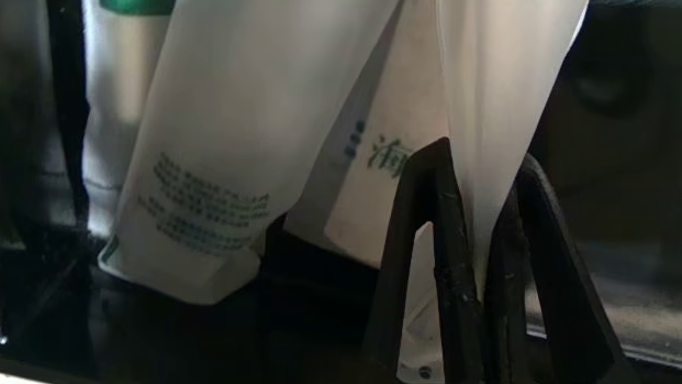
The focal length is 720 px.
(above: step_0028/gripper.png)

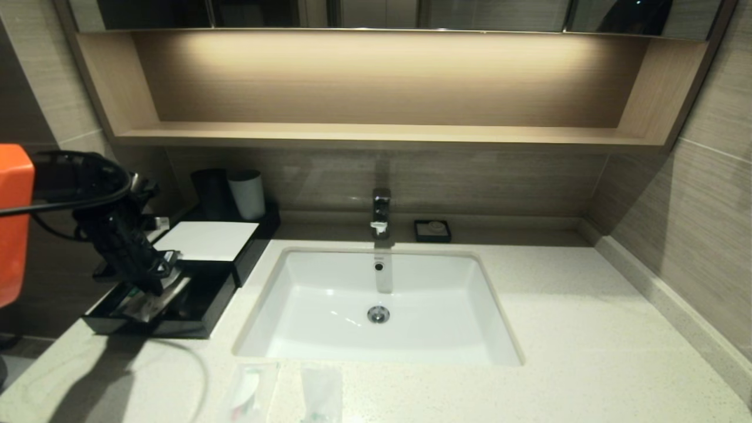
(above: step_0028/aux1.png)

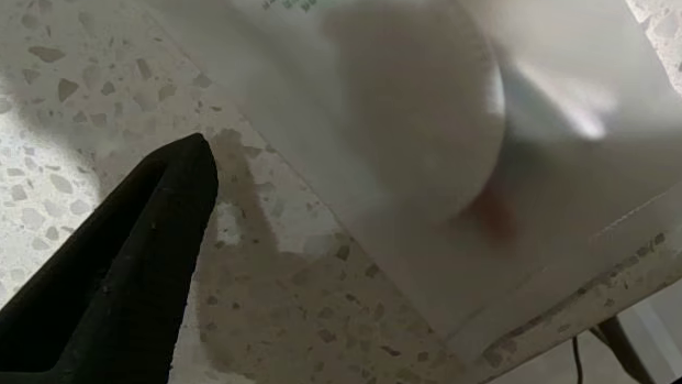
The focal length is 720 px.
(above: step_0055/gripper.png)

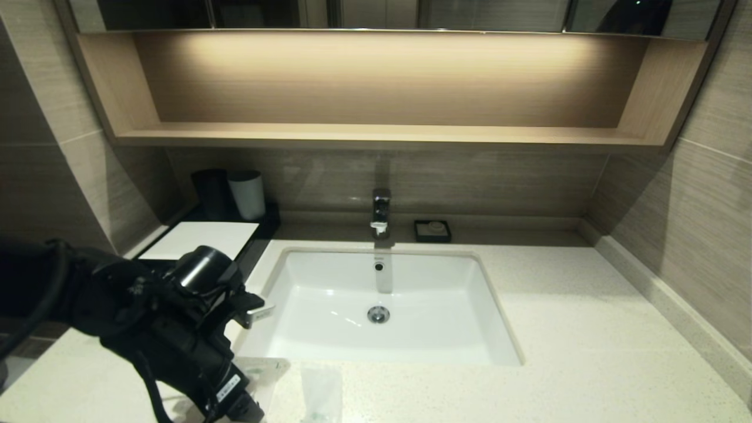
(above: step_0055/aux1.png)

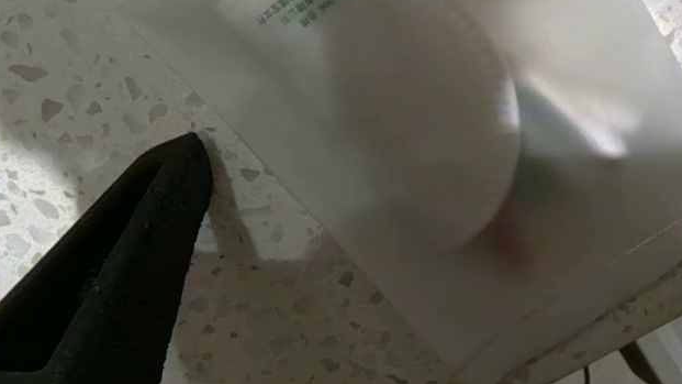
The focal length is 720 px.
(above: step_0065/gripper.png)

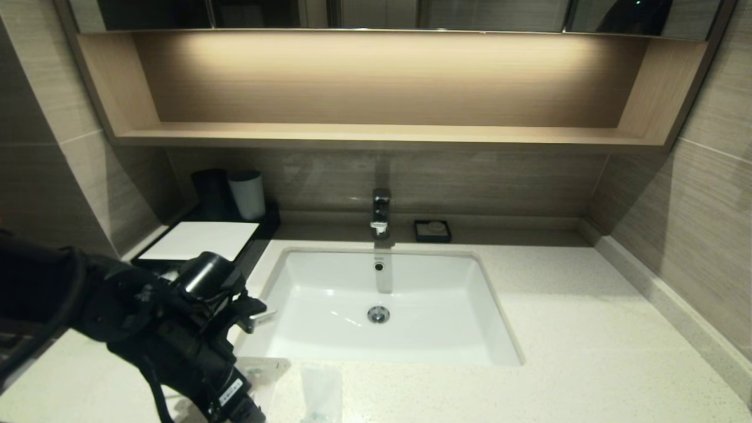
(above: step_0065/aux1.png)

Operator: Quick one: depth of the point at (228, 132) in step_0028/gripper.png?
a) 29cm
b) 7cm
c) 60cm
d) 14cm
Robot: d
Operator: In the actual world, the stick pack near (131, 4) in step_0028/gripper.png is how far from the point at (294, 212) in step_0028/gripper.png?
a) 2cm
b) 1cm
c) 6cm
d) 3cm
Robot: c
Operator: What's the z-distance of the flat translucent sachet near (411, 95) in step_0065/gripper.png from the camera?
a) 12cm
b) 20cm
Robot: a
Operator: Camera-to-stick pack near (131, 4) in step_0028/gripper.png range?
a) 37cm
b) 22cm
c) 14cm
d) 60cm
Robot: c
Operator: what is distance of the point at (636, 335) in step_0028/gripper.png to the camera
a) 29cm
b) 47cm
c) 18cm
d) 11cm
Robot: c
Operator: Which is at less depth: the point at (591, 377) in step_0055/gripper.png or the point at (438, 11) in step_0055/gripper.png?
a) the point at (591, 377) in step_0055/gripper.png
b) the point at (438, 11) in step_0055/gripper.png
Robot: b
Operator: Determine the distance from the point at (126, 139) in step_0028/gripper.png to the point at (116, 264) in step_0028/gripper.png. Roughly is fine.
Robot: 3cm
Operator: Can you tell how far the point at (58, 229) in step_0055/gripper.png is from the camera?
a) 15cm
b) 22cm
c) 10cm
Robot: a
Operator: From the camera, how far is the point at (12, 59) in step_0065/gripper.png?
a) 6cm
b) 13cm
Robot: b
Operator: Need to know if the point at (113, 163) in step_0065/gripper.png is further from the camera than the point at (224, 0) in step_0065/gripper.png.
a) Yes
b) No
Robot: a
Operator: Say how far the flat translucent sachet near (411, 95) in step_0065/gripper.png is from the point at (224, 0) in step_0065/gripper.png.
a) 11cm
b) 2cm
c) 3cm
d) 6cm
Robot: c
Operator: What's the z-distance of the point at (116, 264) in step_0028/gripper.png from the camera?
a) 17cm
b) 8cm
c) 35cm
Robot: a
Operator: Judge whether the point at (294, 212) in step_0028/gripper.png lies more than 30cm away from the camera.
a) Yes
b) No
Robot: b
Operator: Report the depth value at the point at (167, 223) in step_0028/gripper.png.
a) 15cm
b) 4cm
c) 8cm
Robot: a
